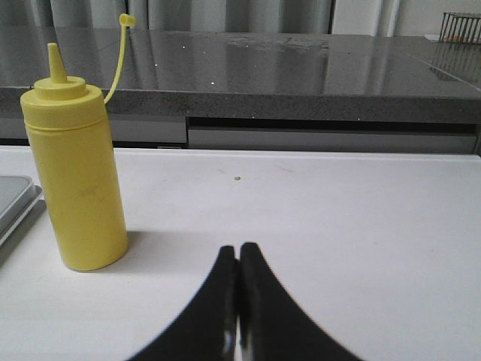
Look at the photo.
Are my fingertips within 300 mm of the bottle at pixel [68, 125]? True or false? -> True.
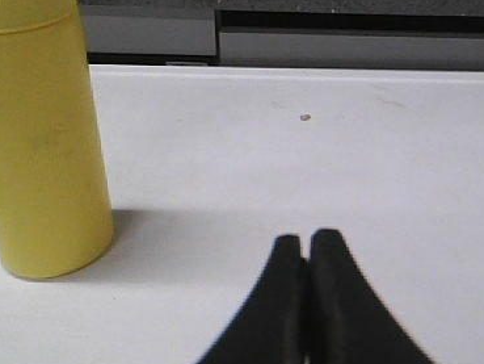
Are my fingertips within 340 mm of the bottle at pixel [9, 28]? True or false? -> True.
